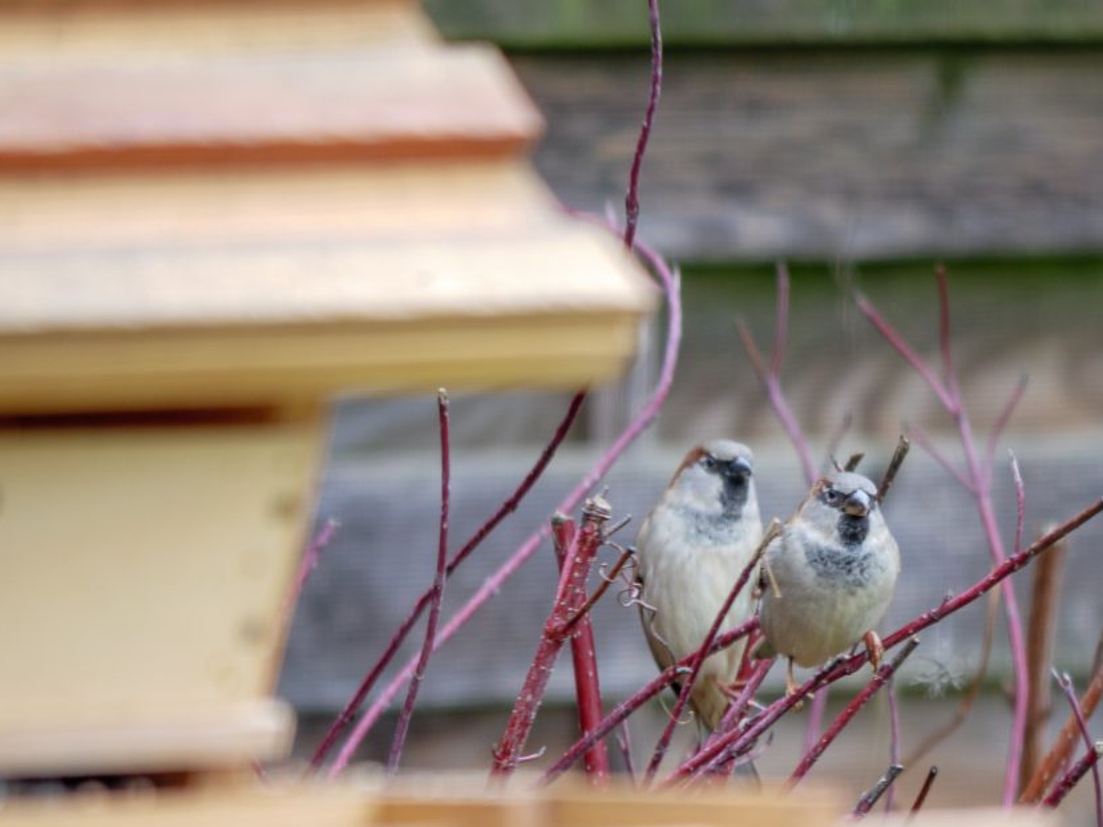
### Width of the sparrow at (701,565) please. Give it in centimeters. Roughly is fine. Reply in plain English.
Just about 6 centimeters.

